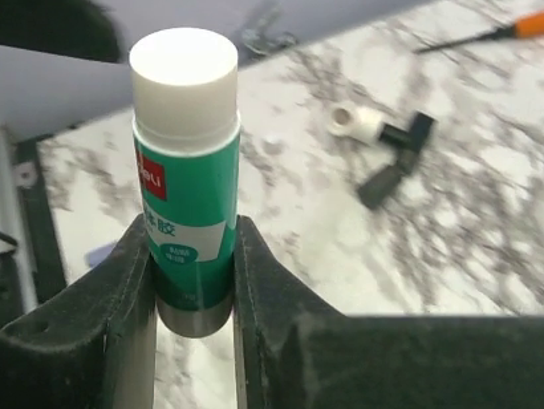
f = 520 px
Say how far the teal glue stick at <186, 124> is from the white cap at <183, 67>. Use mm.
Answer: 9 mm.
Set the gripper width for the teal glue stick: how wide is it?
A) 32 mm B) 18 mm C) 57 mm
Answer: B) 18 mm
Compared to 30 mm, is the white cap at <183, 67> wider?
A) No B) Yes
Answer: A) No
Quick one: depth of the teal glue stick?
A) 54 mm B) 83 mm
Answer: B) 83 mm
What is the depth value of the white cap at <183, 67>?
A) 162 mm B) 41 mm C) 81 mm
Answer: C) 81 mm
